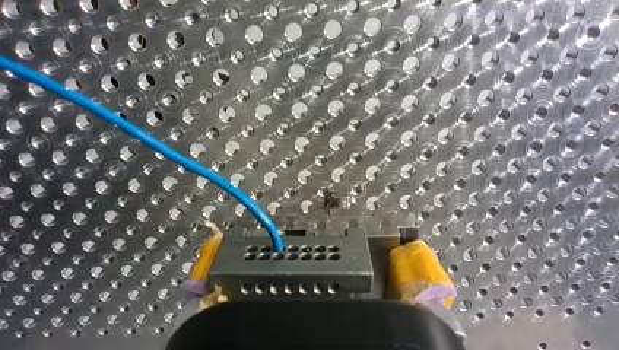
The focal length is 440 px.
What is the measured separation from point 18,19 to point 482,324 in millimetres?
332

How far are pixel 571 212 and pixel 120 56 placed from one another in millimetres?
271

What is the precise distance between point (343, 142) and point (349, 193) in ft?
0.107

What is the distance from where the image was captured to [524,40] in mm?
224

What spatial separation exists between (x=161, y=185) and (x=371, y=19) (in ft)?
0.498

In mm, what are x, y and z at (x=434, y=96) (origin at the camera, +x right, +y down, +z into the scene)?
(66, -49, 237)

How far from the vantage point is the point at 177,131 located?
0.249 metres

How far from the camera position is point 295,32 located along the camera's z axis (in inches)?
8.85

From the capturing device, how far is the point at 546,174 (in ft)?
0.836

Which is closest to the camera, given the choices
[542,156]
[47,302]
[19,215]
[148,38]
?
[148,38]

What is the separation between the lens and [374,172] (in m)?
0.257

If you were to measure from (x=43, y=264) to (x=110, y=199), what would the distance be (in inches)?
2.83

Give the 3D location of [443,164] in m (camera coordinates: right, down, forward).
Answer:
(0.076, -0.013, 0.253)

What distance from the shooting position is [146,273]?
29.0 cm

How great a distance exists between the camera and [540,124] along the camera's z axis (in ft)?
0.795

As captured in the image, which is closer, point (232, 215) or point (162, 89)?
point (162, 89)

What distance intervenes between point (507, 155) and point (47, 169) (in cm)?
26.7

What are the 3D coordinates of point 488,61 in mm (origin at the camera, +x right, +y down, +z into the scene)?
(92, -65, 229)

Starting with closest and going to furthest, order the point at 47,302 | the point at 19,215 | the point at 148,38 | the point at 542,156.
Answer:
the point at 148,38
the point at 542,156
the point at 19,215
the point at 47,302

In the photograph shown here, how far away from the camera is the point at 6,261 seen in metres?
0.288

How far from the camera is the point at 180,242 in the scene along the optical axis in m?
0.281

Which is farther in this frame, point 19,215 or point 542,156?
point 19,215
